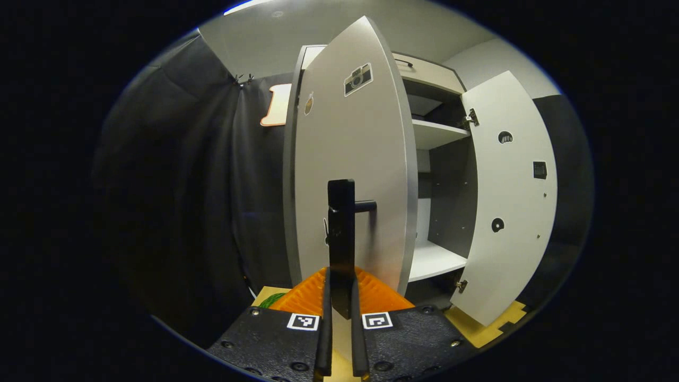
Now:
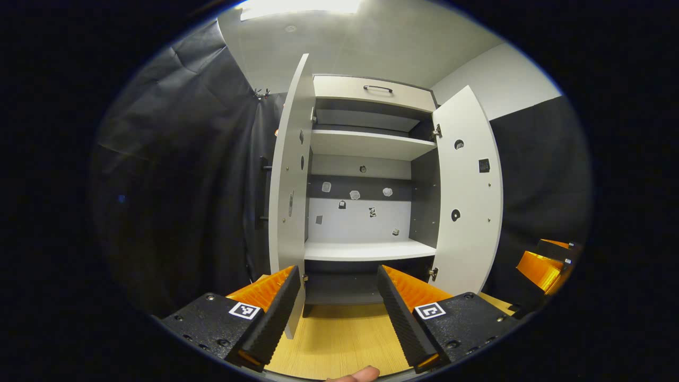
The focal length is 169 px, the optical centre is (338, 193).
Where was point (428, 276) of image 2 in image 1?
[455, 288]
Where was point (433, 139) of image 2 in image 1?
[464, 126]
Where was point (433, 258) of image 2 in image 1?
[462, 269]
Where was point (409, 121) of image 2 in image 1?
[429, 102]
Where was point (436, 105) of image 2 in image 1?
[463, 86]
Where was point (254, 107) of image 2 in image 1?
[236, 96]
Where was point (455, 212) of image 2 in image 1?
[497, 221]
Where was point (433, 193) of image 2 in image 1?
[463, 193]
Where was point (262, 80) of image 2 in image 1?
[242, 65]
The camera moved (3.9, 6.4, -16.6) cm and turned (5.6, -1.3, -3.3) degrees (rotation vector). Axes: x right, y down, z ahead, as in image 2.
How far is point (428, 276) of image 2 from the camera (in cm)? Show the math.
In image 1: (455, 288)
Lens distortion: too large to triangulate
Depth by eye ~ 49.7 cm
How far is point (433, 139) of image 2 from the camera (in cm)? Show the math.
In image 1: (464, 126)
Lens distortion: too large to triangulate
Depth by eye ~ 54.7 cm
